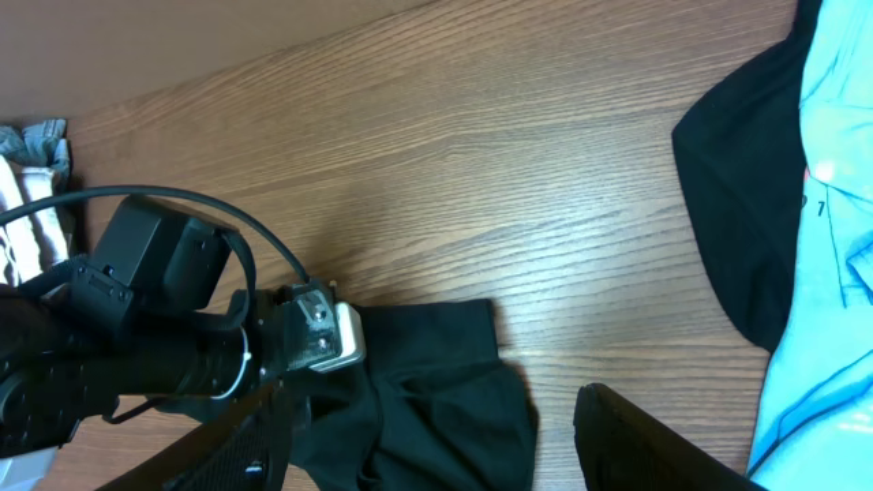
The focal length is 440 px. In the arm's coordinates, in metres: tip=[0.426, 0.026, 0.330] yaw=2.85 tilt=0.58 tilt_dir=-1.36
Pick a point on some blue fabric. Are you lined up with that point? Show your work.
Blue fabric: at (813, 431)
Where the gripper would land: (542, 306)
Gap right in the picture ≈ 0.200 m
Gap up in the picture ≈ -0.088 m
Picture right, in the arm's axes = (cos(yaw), sin(yaw)) = (cos(2.85), sin(2.85)) = (-0.958, 0.287)
Picture up, in the arm's axes = (-sin(yaw), cos(yaw)) = (-0.287, -0.958)
Move = gap right * picture right + gap up * picture up = 0.200 * (-0.958, 0.287) + (-0.088) * (-0.287, -0.958) = (-0.166, 0.142) m
Goal = tip + move = (0.426, 0.026) + (-0.166, 0.142) = (0.260, 0.168) m
Distance to move = sqrt((-0.166)^2 + 0.142^2) = 0.218 m
Lined up (within 0.02 m)? 0.218 >= 0.02, so no
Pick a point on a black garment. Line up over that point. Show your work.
Black garment: at (738, 149)
Where the gripper would land: (542, 306)
Gap right in the picture ≈ 0.161 m
Gap up in the picture ≈ 0.134 m
Picture right, in the arm's axes = (cos(yaw), sin(yaw)) = (cos(2.85), sin(2.85)) = (-0.958, 0.287)
Picture up, in the arm's axes = (-sin(yaw), cos(yaw)) = (-0.287, -0.958)
Move = gap right * picture right + gap up * picture up = 0.161 * (-0.958, 0.287) + 0.134 * (-0.287, -0.958) = (-0.193, -0.082) m
Goal = tip + move = (0.426, 0.026) + (-0.193, -0.082) = (0.233, -0.056) m
Distance to move = sqrt((-0.193)^2 + (-0.082)^2) = 0.210 m
Lined up before moving (within 0.02 m)? 0.210 >= 0.02, so no
